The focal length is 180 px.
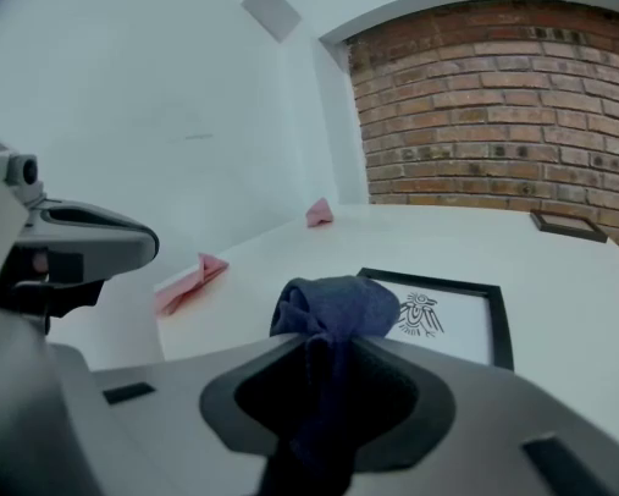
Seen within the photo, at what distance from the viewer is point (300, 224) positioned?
52.3 cm

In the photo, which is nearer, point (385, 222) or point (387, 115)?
point (385, 222)

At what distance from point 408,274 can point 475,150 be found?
1.943ft

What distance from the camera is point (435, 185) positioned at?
555 millimetres

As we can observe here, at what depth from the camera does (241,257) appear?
0.382 m

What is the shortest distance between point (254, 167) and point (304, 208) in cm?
25.2

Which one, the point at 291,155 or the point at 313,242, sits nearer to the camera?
the point at 313,242

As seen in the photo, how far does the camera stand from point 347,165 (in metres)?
0.658

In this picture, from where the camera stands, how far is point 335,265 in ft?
0.856

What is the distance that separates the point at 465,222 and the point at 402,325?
0.299 m

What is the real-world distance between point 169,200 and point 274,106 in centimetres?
47.2

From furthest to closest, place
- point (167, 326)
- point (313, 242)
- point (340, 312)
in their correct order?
point (313, 242), point (167, 326), point (340, 312)

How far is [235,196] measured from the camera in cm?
53.1

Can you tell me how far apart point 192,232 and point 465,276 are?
0.578 meters

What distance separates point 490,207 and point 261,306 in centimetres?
73.1

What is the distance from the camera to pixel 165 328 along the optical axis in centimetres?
20.6

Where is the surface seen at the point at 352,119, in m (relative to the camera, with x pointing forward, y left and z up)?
(0.638, -0.164, 0.524)

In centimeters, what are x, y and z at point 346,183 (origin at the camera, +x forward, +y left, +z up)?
(66.8, -13.8, 24.6)

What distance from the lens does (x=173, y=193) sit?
0.412m

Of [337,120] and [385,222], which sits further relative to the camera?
[337,120]

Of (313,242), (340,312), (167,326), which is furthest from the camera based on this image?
(313,242)

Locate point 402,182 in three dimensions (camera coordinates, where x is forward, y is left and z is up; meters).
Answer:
(0.638, -0.359, 0.256)

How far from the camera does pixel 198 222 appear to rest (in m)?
0.467
